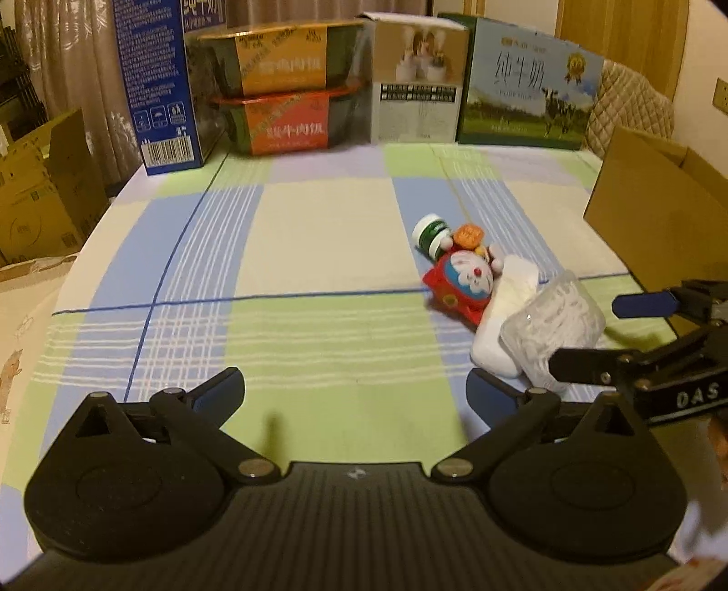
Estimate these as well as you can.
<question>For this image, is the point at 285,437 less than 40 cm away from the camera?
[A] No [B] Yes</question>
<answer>B</answer>
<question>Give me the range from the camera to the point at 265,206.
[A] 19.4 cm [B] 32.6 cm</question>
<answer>B</answer>
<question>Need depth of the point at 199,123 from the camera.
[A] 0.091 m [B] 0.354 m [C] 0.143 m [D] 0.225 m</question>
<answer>B</answer>
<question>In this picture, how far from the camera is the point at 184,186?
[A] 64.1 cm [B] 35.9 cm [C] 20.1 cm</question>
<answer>B</answer>
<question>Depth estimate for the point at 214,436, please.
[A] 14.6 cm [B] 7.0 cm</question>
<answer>B</answer>
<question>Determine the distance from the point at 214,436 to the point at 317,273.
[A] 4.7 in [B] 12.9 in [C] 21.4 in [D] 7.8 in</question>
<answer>D</answer>
